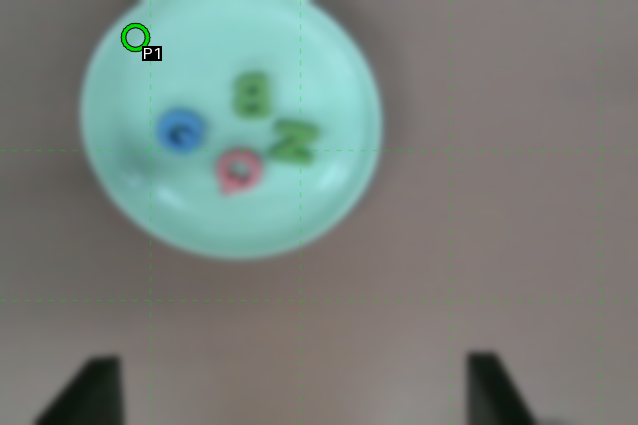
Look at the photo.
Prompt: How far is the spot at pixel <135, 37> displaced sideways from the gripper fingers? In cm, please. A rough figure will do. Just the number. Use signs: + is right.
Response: -11

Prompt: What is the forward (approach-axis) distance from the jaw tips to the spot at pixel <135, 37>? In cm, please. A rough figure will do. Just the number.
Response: 23

